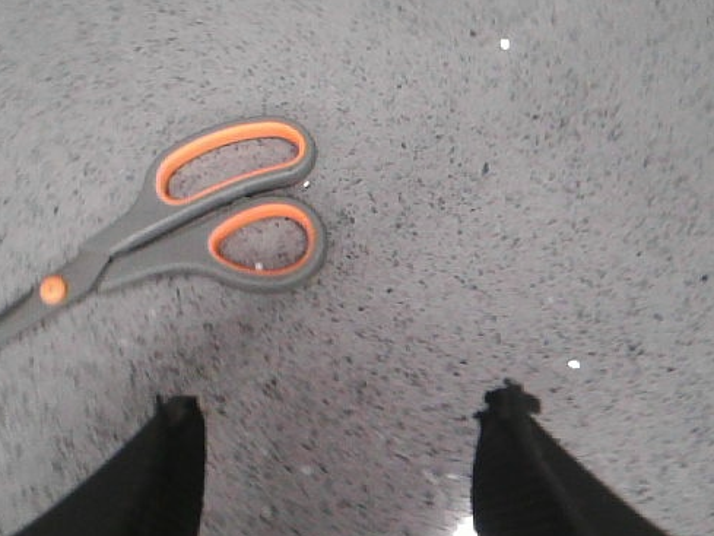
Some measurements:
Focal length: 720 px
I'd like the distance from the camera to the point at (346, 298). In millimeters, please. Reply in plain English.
About 296 mm.
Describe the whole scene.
A pair of scissors with grey and orange handles lies on a grey, speckled surface, with its blades running out of view at the left. Two dark gripper fingers show at the bottom of the photo. A few small bright spots are scattered over the surface.
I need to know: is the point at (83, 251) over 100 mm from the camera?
yes
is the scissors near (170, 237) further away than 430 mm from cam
no
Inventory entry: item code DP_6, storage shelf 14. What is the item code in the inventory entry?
The item code is DP_6.
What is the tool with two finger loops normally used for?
Scissors are normally used for cutting things like paper, tape or fabric.
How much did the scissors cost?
The photo can't tell that.
